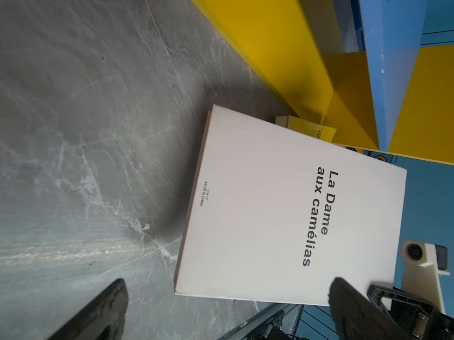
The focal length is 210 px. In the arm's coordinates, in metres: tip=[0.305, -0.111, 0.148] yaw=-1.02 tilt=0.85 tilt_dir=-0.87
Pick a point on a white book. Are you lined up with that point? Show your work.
White book: pixel (296, 204)
Spot straight below the gripper: (107, 197)
Offset right in the image ≈ 0.146 m
Offset up in the image ≈ -0.030 m
Image right, in the arm's axes = (cos(yaw), sin(yaw)) = (cos(-1.02), sin(-1.02)) = (0.523, -0.852)
Image up, in the arm's axes = (-sin(yaw), cos(yaw)) = (0.852, 0.523)
Move = offset right × image right + offset up × image up = 0.146 × (0.523, -0.852) + (-0.030) × (0.852, 0.523) = (0.051, -0.140) m
New position = tip + move = (0.305, -0.111) + (0.051, -0.140) = (0.356, -0.251) m
Distance to move = √(0.051² + (-0.140)²) = 0.149 m
Lined up (within 0.02 m)? 0.149 ≥ 0.02, so no
